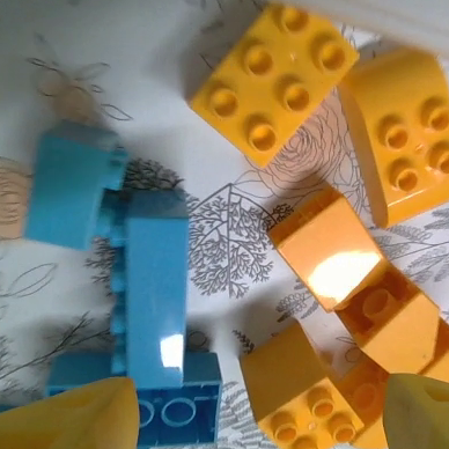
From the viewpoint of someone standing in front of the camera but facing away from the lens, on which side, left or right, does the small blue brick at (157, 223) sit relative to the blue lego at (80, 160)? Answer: right
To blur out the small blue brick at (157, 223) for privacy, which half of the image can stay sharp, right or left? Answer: right
